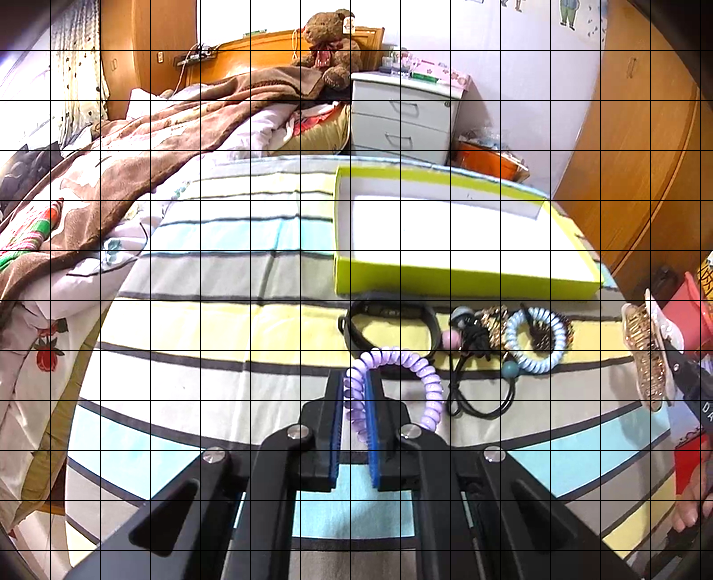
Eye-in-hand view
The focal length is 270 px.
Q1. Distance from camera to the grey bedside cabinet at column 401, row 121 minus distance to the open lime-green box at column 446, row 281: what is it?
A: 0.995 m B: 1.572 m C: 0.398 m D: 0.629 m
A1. D

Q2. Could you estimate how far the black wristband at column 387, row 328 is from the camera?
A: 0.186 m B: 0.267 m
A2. A

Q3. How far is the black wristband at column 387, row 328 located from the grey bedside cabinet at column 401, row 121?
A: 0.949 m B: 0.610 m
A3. A

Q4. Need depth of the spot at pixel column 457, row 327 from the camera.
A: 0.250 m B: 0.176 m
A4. B

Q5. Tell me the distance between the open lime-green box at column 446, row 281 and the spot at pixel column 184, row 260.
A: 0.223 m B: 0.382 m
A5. A

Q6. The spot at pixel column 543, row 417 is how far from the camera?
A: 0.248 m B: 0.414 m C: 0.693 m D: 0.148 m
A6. D

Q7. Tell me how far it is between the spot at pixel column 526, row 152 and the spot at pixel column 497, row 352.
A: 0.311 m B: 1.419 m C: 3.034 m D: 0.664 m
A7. B

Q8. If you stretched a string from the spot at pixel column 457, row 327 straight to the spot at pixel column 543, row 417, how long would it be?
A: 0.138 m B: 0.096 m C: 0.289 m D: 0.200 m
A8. B

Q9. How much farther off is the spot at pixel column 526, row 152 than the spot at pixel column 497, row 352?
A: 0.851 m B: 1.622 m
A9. A

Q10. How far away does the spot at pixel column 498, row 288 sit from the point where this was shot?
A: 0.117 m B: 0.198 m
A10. B

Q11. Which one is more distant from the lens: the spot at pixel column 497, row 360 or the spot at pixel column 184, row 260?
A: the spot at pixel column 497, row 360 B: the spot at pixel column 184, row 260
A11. B

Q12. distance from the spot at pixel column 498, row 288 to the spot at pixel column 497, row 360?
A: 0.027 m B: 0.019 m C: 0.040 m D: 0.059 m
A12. D

